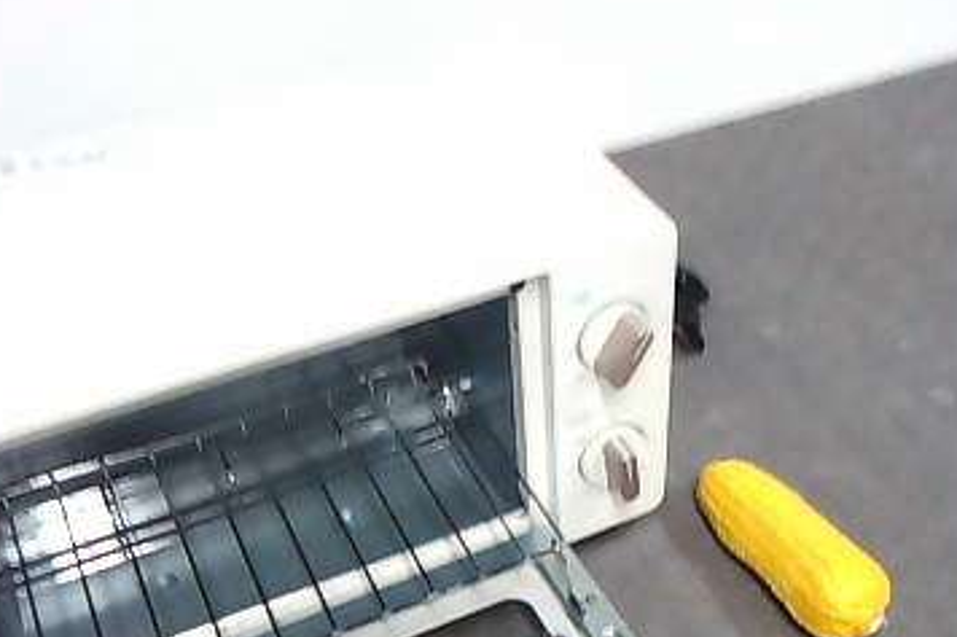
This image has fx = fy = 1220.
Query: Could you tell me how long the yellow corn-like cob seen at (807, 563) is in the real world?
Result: 5.0 inches
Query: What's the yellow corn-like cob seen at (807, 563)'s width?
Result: 1.7 inches
